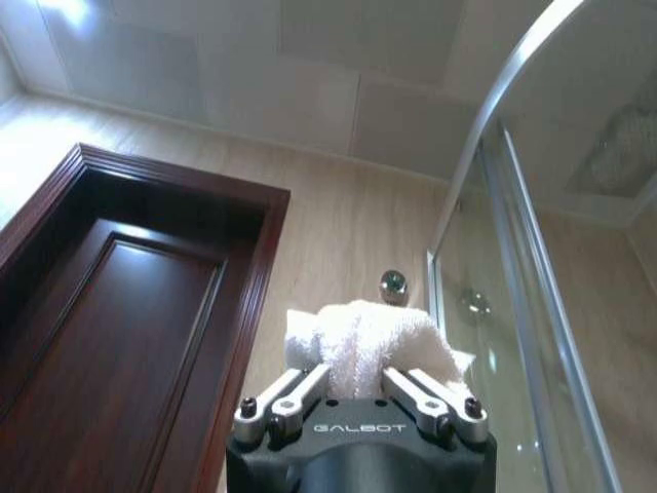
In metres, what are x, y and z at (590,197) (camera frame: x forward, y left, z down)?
(1.340, -1.044, -0.154)

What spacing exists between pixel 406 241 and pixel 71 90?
1551 millimetres

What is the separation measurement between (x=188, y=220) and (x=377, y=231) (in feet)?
2.443

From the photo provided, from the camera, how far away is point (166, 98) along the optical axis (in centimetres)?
142.9

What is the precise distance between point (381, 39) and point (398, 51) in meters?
0.071

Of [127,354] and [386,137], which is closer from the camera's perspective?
[127,354]

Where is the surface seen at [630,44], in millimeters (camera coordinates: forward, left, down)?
(991, -885, -452)

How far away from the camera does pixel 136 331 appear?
3.561 ft

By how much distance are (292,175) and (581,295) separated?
1154mm

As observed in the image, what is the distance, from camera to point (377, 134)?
1374 millimetres

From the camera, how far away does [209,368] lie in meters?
1.040

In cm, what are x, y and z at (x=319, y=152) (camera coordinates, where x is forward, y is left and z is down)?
(146.7, 5.4, -31.8)

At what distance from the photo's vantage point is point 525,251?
65.0 cm

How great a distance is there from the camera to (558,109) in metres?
1.162

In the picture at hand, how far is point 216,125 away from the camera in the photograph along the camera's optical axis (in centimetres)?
146.9

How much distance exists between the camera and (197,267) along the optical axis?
1.245m

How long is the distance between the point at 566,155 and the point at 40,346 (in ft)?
6.142

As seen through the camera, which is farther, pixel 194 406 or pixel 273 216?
pixel 273 216

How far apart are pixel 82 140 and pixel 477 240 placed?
155.0 cm

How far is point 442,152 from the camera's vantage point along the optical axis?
1.374 metres
